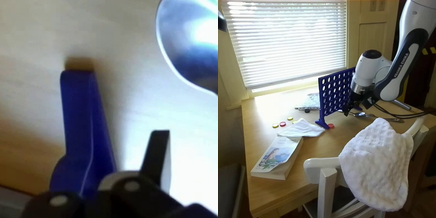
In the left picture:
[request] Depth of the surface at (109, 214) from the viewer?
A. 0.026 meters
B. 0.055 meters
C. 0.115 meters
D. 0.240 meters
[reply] C
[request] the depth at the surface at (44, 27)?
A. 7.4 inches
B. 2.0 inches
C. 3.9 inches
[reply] A
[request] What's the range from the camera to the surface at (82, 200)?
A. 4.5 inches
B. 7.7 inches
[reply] A
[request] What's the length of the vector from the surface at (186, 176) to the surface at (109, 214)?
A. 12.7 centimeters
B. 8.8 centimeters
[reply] A
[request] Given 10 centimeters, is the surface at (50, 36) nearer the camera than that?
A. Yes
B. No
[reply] B
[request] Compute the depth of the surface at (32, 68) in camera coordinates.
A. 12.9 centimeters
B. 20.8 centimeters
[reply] B
